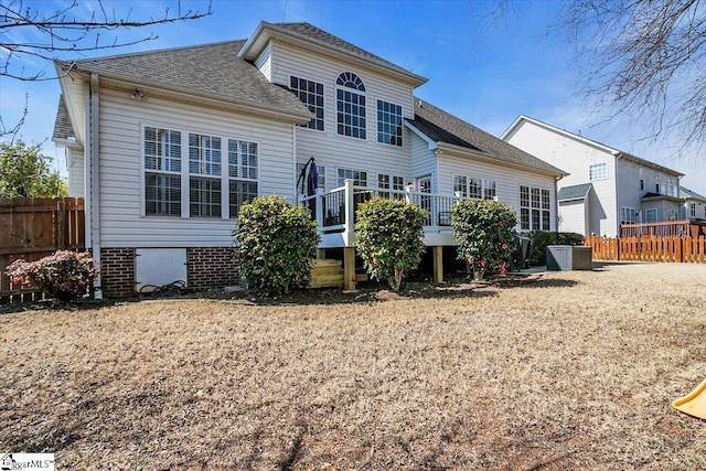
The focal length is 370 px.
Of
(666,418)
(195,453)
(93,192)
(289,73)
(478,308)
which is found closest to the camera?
(195,453)

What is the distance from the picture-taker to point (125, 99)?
7.76 meters

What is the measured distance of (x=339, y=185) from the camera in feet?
37.4

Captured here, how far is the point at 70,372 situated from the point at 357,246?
16.2 ft

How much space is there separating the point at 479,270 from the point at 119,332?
7.15 m

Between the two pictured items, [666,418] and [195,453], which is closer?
[195,453]

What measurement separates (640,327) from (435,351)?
317 centimetres

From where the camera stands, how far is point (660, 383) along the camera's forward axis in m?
3.54

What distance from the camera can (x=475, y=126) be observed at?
1814cm

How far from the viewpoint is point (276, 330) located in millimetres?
4828

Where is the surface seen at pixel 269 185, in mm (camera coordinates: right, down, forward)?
(-2096, -1249, 9352)

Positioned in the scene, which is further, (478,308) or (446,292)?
(446,292)

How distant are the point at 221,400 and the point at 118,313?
11.7 ft

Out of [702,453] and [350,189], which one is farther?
[350,189]

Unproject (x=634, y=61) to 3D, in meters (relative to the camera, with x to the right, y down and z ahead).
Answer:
(2.98, -1.84, 3.93)

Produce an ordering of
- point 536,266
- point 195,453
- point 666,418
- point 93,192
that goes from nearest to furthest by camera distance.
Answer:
1. point 195,453
2. point 666,418
3. point 93,192
4. point 536,266

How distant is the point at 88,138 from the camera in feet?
23.9

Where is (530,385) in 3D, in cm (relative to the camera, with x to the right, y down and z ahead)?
(164, 139, 344)

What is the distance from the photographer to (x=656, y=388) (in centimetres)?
343

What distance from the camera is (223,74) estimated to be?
9.79 m

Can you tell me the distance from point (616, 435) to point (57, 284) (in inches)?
304

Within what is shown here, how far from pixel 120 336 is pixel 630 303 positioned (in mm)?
7769

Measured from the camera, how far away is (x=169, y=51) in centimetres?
997
